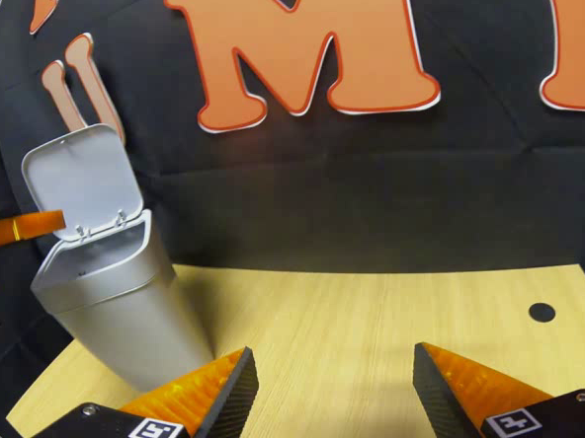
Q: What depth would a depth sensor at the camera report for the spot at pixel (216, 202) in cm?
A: 66.7
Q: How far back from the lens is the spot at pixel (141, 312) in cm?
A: 42.3
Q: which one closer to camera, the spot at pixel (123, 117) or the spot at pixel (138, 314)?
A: spot at pixel (138, 314)
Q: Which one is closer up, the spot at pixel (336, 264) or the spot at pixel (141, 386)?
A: spot at pixel (141, 386)
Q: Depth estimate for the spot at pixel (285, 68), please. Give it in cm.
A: 43.8
